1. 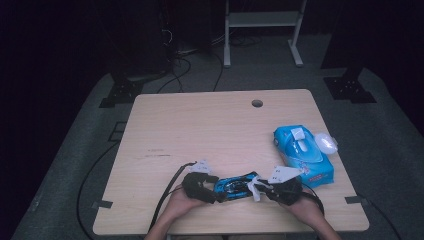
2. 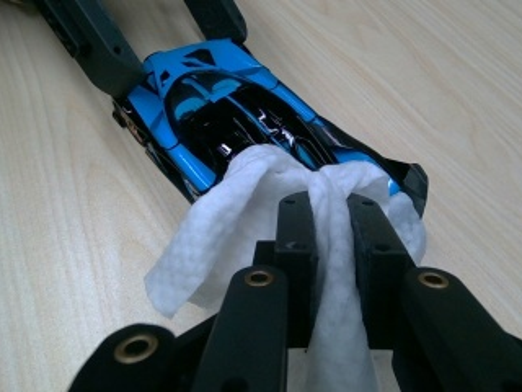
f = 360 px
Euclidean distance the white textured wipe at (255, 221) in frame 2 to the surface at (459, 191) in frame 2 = 11.9cm.
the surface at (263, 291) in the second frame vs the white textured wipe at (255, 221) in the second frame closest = The surface at (263, 291) in the second frame.
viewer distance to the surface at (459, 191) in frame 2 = 16.2cm.
